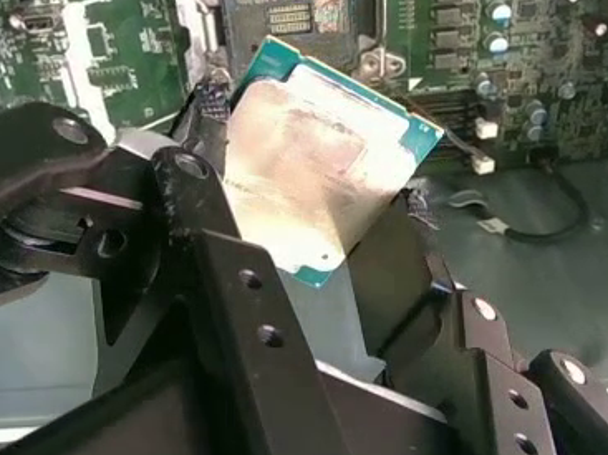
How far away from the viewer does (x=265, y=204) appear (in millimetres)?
149

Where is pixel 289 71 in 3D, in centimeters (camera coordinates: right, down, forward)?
(-0.3, -3.2, 13.3)

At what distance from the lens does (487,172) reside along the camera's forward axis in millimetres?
345

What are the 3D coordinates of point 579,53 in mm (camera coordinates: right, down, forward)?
(126, -80, 309)

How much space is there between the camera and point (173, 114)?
12.46 inches

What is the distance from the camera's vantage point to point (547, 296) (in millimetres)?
276

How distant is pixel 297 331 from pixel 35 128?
50mm

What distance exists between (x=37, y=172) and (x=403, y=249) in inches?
3.05

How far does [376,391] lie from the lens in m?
0.09

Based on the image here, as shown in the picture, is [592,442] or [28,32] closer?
[592,442]

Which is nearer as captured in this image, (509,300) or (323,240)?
(323,240)

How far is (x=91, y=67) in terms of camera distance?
300mm

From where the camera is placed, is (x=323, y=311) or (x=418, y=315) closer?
(x=418, y=315)

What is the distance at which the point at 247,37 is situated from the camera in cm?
29.2

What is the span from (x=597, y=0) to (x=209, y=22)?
170 millimetres

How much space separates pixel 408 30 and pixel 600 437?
0.753 feet

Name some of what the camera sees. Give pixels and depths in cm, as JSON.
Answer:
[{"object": "cpu", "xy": [304, 158], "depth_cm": 14.2}]

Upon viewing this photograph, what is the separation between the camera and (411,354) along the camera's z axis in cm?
12.0
